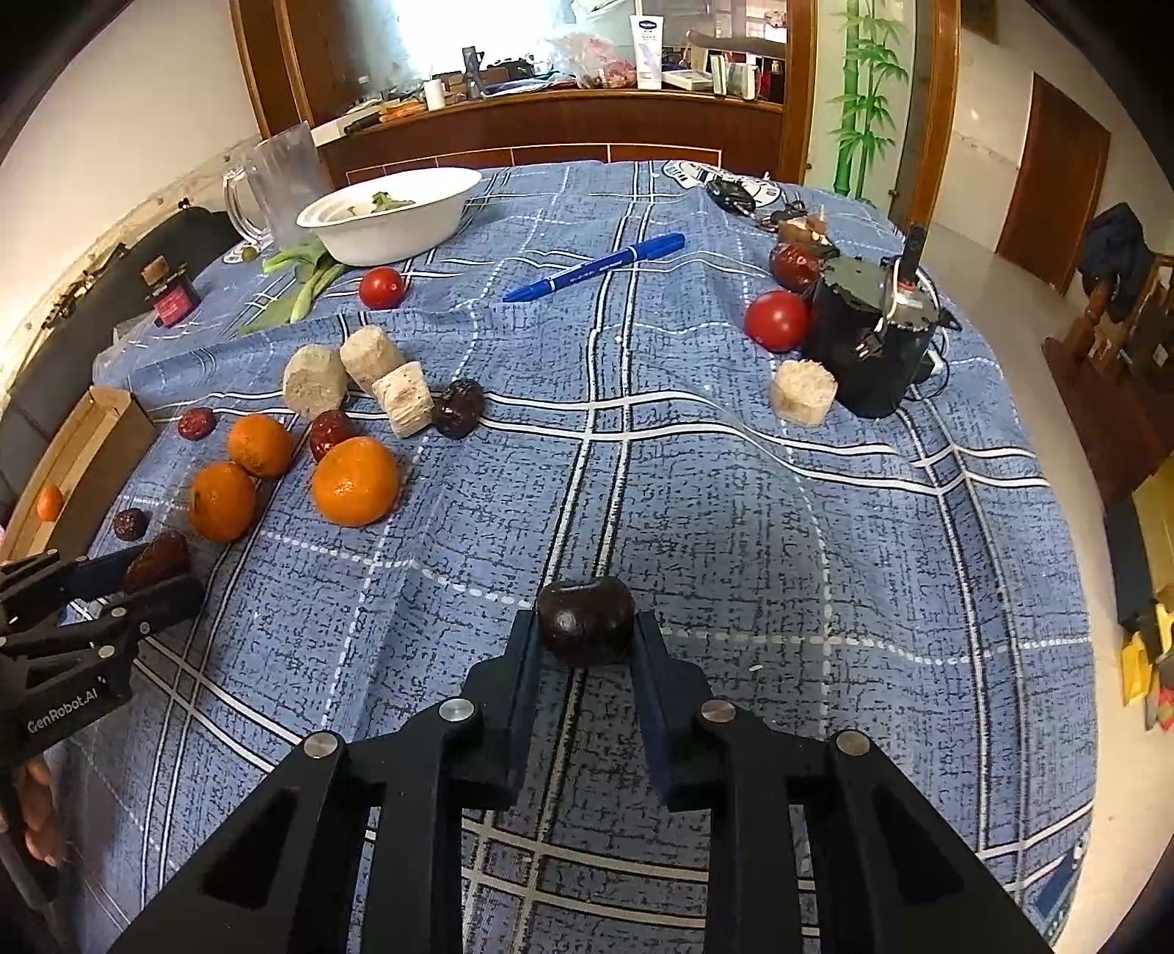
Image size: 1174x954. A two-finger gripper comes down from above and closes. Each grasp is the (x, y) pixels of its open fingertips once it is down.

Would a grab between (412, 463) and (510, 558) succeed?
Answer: No

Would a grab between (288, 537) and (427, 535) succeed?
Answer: No

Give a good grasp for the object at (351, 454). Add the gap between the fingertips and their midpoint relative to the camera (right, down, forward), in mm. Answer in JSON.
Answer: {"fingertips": [[300, 501], [435, 489]], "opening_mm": 63, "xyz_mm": [-83, -4, 158]}

